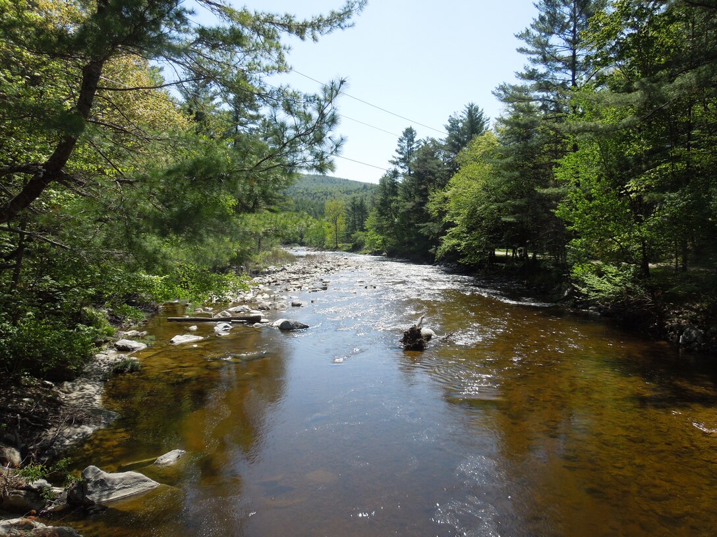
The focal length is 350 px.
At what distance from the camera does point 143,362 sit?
28.4ft

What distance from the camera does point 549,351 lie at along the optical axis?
9.62 metres

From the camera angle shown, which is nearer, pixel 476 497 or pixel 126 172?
pixel 476 497

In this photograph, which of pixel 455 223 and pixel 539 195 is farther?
pixel 455 223

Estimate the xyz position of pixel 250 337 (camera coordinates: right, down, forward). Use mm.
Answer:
(-3425, 2210, 11109)

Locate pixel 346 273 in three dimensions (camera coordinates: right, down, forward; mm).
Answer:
(-984, 422, 29812)

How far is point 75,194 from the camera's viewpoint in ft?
16.4

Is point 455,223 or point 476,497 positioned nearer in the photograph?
point 476,497

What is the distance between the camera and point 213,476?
181 inches

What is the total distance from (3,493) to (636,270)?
15376mm

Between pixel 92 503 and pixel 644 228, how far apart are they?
13725mm

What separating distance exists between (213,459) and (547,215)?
20964 millimetres

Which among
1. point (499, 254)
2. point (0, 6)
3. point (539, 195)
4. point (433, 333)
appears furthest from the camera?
point (499, 254)

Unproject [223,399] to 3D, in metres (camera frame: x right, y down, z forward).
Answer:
(-2.69, 2.61, 6.93)

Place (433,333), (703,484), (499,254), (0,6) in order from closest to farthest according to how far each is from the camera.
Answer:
(0,6) < (703,484) < (433,333) < (499,254)

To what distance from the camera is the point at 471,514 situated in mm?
3986

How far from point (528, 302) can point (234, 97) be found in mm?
15637

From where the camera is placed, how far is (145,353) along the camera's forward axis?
30.5 ft

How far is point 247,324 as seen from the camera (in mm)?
12820

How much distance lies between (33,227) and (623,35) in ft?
54.6

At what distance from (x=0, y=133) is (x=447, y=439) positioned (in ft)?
24.6

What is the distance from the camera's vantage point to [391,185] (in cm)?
5525

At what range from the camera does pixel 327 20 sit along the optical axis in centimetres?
530
